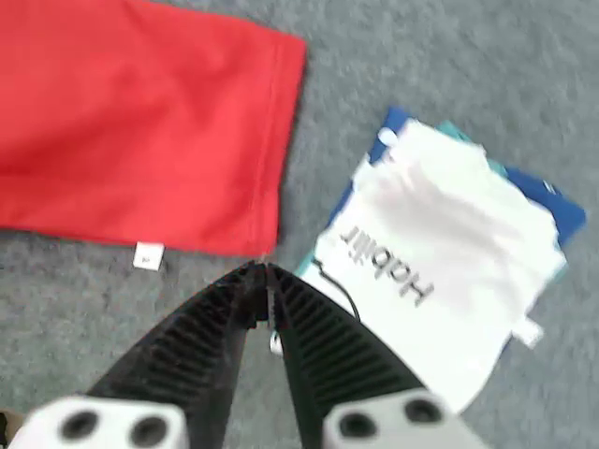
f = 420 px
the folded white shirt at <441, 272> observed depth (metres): 0.269
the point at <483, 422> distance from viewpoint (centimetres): 37.0
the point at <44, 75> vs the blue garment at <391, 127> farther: blue garment at <391, 127>
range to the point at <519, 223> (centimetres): 24.6
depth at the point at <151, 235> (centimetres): 25.6
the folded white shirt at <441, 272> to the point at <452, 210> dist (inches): 2.1
